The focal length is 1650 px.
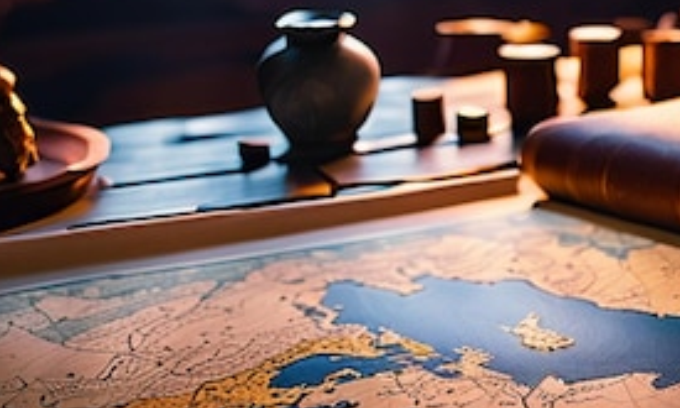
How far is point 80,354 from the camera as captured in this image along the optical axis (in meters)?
1.40

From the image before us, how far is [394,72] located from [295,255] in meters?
2.95

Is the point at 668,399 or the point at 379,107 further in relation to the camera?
the point at 379,107

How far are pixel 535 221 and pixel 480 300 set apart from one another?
30 centimetres

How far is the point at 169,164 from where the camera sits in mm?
2077

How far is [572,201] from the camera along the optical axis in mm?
1840

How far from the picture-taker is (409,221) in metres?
1.80

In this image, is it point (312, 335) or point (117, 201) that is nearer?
point (312, 335)

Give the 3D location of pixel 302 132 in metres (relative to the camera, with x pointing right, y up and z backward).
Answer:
(-0.05, 0.09, -2.04)

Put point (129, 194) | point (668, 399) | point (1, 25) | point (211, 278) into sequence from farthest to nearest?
point (1, 25) → point (129, 194) → point (211, 278) → point (668, 399)

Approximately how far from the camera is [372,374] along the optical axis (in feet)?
4.32

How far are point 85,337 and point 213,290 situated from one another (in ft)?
0.54

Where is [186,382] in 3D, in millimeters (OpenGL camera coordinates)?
(-120, -140, -1320)

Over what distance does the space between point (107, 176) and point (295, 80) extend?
253 millimetres

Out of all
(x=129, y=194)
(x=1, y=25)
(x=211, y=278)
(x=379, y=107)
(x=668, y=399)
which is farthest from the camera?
(x=1, y=25)

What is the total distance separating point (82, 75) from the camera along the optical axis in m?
4.18

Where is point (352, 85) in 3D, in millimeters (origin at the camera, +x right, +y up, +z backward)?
(15, 146, -2038)

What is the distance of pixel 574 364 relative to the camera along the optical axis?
4.34ft

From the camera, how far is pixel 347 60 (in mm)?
2045

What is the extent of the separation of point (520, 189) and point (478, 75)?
742mm

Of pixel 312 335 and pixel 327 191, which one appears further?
pixel 327 191

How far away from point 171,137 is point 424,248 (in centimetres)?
66

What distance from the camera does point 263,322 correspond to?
57.6 inches
